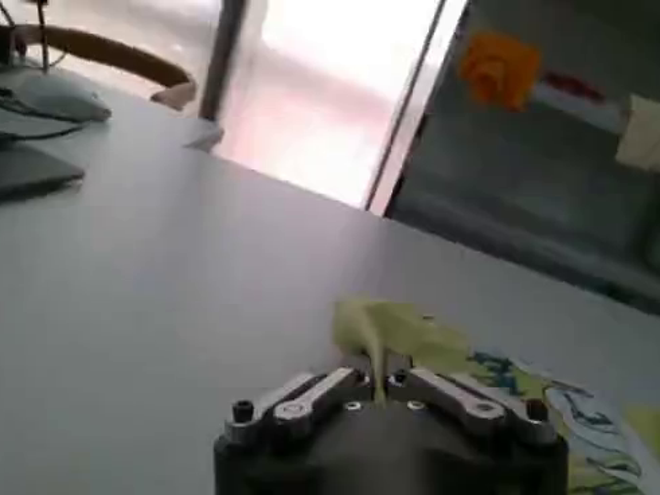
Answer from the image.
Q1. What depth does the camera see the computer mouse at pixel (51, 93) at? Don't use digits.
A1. fifty-six centimetres

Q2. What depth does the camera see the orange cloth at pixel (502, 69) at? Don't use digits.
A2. one hundred four centimetres

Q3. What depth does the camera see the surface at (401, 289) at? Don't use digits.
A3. forty-three centimetres

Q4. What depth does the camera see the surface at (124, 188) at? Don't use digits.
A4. forty-three centimetres

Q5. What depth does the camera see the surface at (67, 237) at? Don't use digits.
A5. thirty-two centimetres

